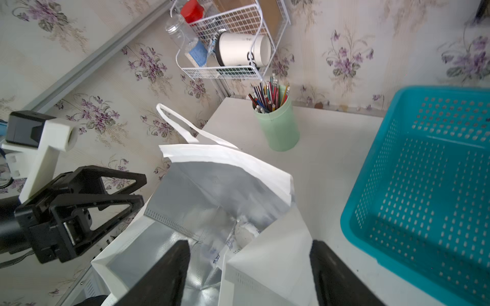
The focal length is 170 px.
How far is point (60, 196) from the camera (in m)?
0.181
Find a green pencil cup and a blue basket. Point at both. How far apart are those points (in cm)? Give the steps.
Green pencil cup: pixel (278, 122), depth ≈ 44.5 cm
Blue basket: pixel (416, 218), depth ≈ 33.1 cm
Offset in the image plane ≈ 31.1 cm
Depth offset = 44.5 − 33.1 = 11.4 cm
Total distance = √(offset in the image plane² + depth offset²) = √(31.1² + 11.4²) = 33.1 cm
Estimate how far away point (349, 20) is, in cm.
40.1
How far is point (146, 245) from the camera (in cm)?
27.9
